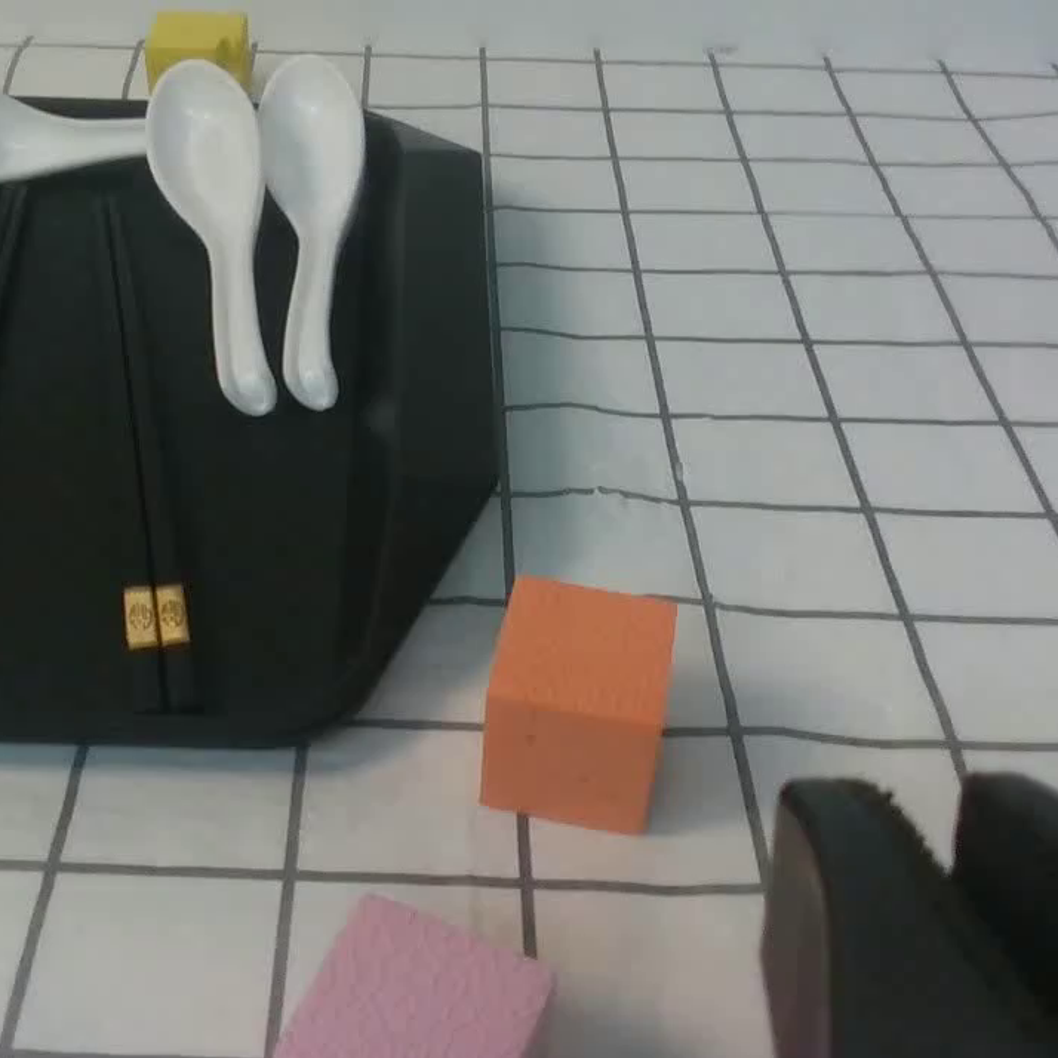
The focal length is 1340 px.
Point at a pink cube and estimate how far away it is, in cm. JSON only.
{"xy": [414, 992], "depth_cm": 20.9}
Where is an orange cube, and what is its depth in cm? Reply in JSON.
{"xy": [578, 703], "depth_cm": 24.6}
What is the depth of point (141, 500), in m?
0.34
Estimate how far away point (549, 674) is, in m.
0.25
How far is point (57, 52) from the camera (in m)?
0.54
